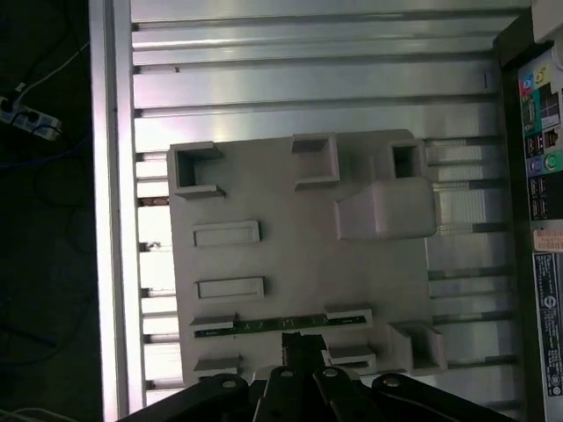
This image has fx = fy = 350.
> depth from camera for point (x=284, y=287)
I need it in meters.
0.298 m.
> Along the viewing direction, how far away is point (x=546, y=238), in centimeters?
27.8 cm.
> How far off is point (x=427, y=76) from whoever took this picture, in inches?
12.4 in.
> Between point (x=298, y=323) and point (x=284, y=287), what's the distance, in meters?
0.033 m.
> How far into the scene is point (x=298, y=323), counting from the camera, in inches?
11.2 in.
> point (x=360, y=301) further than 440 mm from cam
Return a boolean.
False
